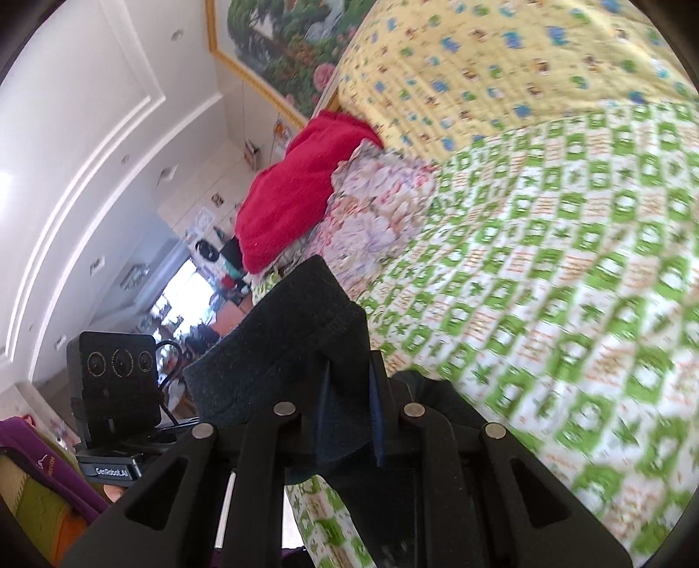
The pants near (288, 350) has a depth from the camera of 118 mm.
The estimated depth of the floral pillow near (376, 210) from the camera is 593 mm.
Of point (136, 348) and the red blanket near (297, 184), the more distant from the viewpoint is the red blanket near (297, 184).
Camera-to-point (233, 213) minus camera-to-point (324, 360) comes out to 2711 mm.
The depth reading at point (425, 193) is 555 mm.
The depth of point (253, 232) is 661 mm.
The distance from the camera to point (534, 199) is 296 mm.
